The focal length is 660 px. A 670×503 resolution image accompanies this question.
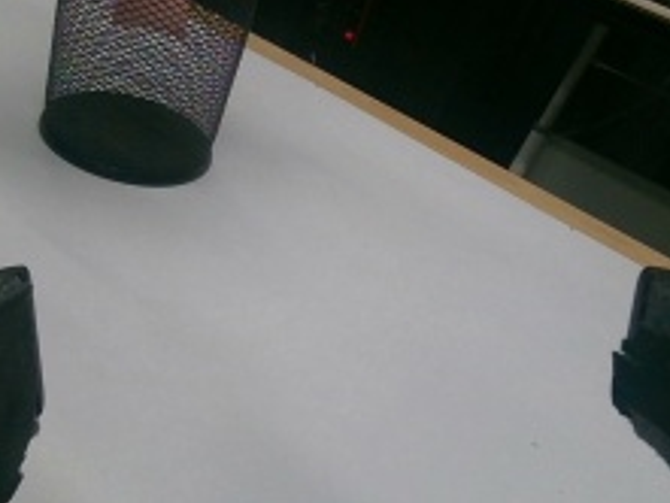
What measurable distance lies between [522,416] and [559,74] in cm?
151.8

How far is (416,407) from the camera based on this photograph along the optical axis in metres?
0.233

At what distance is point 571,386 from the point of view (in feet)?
0.916

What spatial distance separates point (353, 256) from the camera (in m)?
0.302

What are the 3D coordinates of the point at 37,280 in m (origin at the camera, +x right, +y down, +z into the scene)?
(-0.101, 0.010, 0.214)

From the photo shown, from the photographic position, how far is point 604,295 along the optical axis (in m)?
0.360

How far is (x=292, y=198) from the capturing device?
0.326m

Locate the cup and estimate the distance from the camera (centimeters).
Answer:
[150, 56], 25.6 centimeters

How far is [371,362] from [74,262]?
11.3cm

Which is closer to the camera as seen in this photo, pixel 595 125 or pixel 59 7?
pixel 59 7

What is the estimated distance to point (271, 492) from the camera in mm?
181

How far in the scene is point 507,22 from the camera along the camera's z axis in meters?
1.655

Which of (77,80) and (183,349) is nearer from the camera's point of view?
(183,349)

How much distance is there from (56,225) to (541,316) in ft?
0.718

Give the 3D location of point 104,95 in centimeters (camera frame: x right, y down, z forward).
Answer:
(-9.4, -6.4, 26.2)

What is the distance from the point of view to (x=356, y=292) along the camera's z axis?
0.279 metres

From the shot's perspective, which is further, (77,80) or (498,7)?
(498,7)

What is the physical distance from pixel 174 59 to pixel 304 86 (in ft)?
0.713
